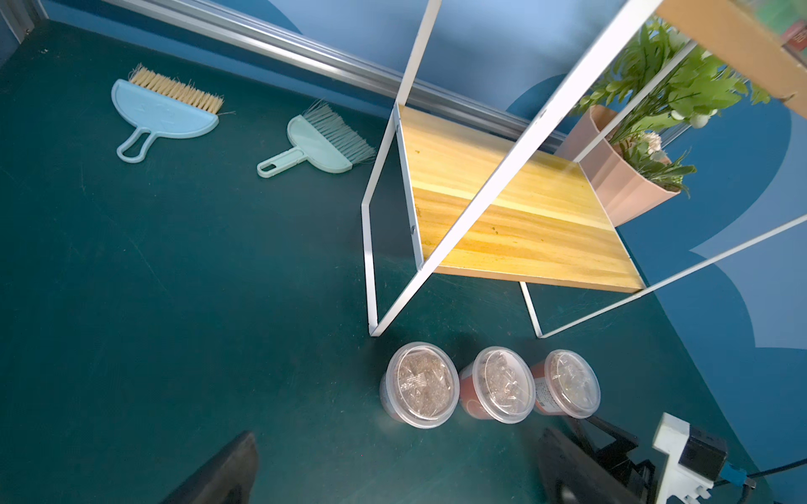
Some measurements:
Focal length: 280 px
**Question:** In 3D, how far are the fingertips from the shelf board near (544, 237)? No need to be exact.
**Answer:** 10 inches

